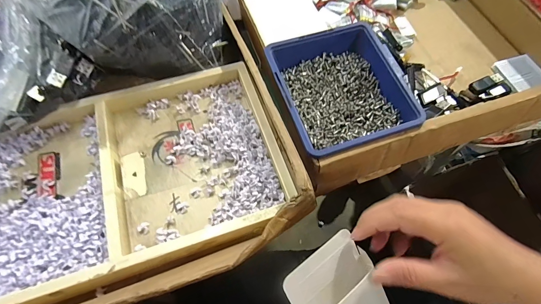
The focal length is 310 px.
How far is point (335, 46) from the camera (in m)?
0.301
